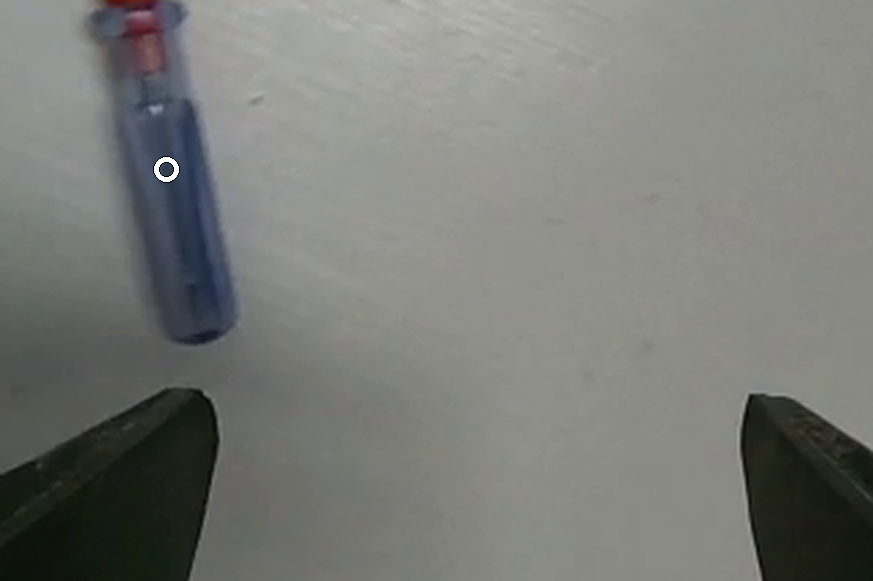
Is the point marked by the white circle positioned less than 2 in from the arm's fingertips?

no

